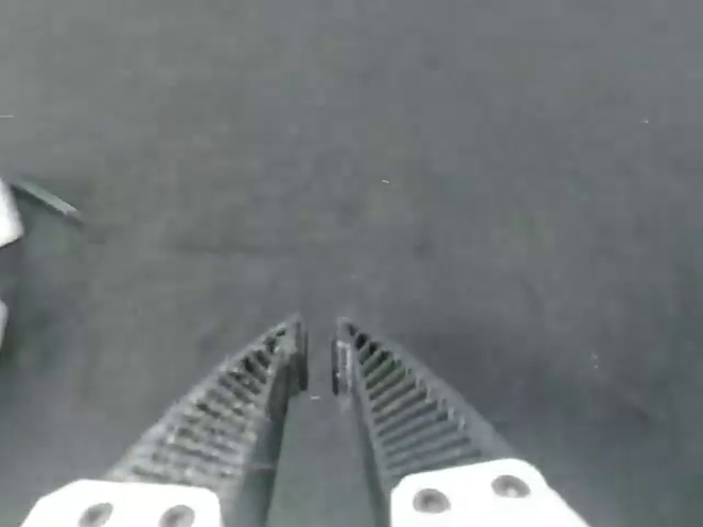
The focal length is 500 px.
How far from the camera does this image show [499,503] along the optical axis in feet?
0.238

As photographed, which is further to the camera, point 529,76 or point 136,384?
point 529,76

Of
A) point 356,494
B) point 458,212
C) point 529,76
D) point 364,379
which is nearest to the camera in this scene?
point 364,379

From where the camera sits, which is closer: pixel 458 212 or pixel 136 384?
pixel 136 384

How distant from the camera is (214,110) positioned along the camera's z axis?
213 mm

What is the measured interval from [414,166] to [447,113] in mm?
30

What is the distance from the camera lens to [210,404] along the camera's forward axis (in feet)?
0.309

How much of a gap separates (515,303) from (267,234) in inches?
3.74

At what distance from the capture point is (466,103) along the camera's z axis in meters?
0.212

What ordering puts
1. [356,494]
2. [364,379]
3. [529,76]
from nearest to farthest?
[364,379] < [356,494] < [529,76]

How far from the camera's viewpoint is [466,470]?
78mm

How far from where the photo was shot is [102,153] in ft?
0.675

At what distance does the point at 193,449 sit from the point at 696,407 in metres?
0.163

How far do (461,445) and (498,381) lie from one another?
90mm

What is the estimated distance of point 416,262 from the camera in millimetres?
185

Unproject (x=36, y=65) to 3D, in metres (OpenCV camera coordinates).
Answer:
(-0.138, -0.086, 0.224)

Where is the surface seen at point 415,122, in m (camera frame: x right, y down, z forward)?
(0.029, -0.056, 0.209)

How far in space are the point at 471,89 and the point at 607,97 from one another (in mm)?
57

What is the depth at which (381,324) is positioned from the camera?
177 millimetres

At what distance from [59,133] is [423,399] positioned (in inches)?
7.60

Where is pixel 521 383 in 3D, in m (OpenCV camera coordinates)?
(0.059, 0.043, 0.168)

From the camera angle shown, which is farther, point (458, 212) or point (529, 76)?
point (529, 76)

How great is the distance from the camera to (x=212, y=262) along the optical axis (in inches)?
7.35
